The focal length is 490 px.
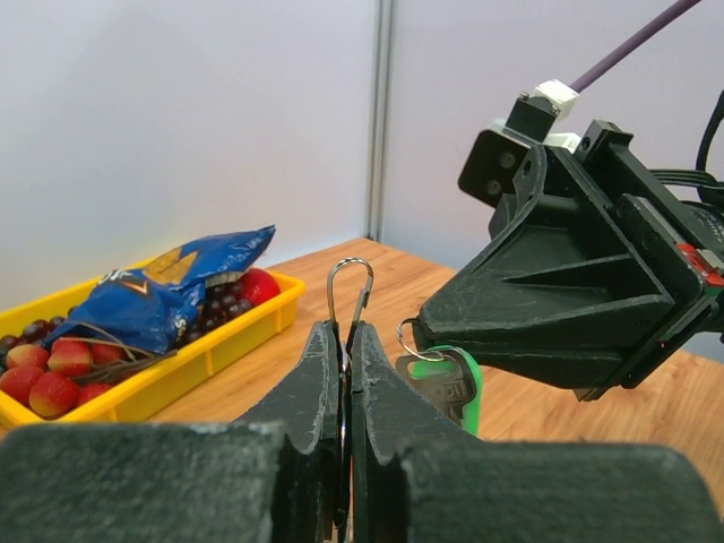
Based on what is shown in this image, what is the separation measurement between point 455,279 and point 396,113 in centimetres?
88.9

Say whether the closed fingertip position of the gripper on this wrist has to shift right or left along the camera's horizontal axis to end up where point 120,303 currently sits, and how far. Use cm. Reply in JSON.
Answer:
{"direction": "left", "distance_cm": 25.4}

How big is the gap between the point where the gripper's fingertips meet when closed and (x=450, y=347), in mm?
33

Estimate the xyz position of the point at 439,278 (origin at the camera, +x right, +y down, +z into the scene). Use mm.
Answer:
(137, 13, 873)

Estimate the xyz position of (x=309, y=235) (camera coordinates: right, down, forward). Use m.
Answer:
(-0.106, -0.071, 0.979)

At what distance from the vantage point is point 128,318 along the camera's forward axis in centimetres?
49.7

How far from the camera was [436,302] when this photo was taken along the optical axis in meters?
0.158

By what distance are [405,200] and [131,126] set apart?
0.555 metres

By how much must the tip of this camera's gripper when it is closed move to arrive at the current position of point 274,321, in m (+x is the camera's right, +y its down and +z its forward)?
(-0.112, 0.048, 0.499)

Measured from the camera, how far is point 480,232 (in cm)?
93.8

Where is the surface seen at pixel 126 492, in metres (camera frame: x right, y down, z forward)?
(-0.015, 0.014, 0.031)

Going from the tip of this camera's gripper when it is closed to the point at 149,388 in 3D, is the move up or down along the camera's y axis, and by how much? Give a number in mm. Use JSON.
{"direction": "down", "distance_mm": 100}

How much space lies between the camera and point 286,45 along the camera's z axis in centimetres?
81.2

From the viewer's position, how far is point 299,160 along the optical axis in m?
0.903

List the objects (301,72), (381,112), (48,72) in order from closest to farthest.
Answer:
(48,72) → (301,72) → (381,112)

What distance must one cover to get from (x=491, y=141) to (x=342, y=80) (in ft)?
2.387

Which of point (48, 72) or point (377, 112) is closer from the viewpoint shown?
point (48, 72)

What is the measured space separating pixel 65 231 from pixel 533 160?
634 millimetres

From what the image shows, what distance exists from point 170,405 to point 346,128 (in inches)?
25.32

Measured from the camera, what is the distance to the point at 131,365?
0.481 meters

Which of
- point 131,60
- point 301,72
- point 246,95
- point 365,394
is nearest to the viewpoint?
point 365,394

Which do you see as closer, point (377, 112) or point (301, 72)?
point (301, 72)

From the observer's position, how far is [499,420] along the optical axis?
21.03 inches

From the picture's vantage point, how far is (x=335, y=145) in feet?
3.152

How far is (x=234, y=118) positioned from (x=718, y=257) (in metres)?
0.739

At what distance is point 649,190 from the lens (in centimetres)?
18.8
